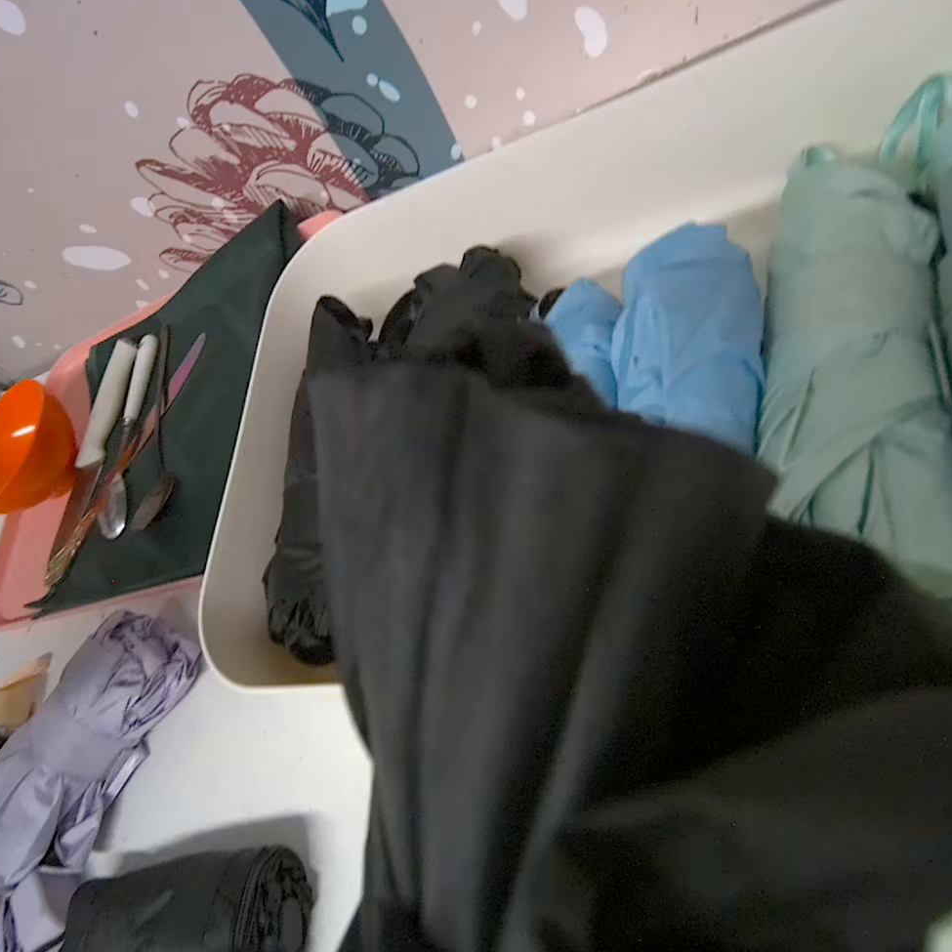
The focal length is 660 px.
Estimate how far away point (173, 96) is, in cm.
48.6
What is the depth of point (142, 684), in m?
0.387
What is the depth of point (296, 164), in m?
0.522
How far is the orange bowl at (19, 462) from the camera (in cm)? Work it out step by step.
Actual span ≈ 11.1 cm
Edge pixels: (12, 512), (28, 380)
Span in the image = sqrt((28 - 12)^2 + (512 - 380)^2) = 133 px
Distance = focal length * actual span / span in the image = 660 * 11.1 / 133 = 55.1 cm
